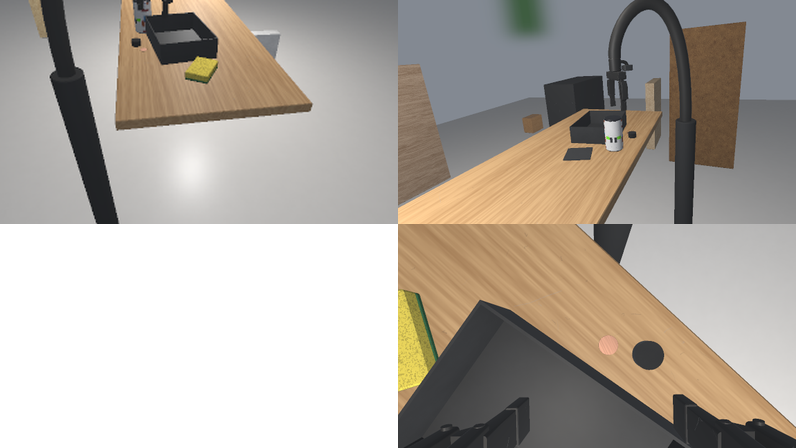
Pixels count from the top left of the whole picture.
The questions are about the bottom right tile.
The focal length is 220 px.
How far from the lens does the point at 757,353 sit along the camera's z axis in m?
1.072

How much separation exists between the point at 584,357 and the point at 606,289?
8.8 cm

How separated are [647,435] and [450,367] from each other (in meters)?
0.233

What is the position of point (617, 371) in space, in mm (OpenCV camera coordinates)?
(25, 44, 269)

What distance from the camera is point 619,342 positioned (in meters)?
0.269

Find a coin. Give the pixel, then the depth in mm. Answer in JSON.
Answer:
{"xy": [608, 345], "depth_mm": 267}

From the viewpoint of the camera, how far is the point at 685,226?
1.075 metres

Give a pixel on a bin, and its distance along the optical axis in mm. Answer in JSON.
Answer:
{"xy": [525, 369], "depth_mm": 265}

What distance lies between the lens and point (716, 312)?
3.518 feet

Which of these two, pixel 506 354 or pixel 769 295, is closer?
pixel 506 354

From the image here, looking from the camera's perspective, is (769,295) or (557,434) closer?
(557,434)

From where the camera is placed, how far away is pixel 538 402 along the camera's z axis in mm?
265

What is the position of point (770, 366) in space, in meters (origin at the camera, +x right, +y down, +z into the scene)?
(0.857, 0.149, 1.072)

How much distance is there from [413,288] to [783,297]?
141.2cm

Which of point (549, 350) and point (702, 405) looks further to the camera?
point (702, 405)

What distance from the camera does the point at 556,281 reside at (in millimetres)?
269

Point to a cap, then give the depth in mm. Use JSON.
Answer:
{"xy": [648, 354], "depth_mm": 249}

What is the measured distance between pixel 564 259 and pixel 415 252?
18.4 centimetres

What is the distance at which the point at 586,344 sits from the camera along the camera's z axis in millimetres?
269

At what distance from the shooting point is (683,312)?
107.1 cm
